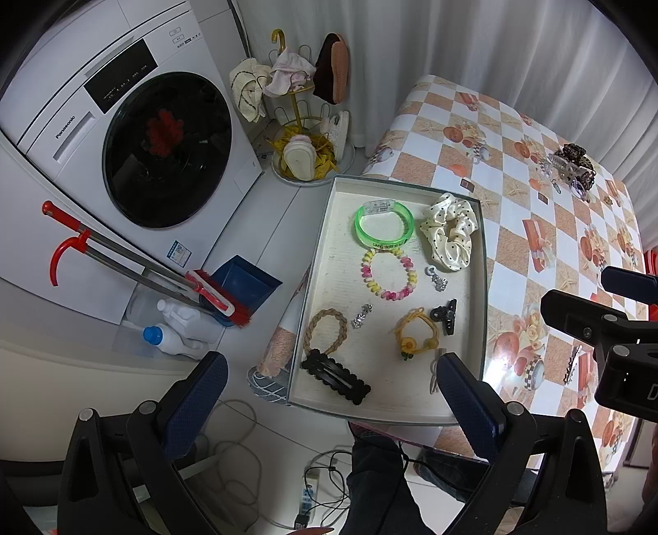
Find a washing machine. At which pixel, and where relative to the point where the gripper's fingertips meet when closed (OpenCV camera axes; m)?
(136, 135), offset (-0.497, -0.404, 0.290)

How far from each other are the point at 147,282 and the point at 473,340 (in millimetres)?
664

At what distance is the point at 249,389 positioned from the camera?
81.5 centimetres

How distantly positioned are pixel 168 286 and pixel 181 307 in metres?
0.081

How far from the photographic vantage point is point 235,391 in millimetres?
814

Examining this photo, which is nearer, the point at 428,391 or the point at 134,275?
the point at 428,391

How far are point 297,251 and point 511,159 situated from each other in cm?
78.8

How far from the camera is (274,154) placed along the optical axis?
1.114 m

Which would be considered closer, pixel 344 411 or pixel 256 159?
pixel 344 411

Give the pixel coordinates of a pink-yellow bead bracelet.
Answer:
(388, 274)

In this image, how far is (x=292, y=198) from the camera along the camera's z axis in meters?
1.054

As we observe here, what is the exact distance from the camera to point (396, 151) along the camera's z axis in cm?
37.9

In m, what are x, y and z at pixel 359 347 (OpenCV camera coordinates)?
(0.031, 0.076, 0.284)

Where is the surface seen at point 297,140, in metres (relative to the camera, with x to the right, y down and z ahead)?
(-0.129, -0.524, 0.836)

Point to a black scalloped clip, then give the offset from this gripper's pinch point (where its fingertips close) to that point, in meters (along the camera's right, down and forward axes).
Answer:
(334, 376), offset (0.004, 0.073, 0.143)

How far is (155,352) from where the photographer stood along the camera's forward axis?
2.079 ft

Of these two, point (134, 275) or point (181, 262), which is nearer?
point (134, 275)

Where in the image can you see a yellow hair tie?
[415,333]

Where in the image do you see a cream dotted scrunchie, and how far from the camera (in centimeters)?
(450, 236), 29.8 centimeters

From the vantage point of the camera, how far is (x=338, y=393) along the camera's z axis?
270 millimetres

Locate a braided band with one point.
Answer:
(325, 329)

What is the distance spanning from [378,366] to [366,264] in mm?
123

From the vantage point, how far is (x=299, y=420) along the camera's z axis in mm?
772
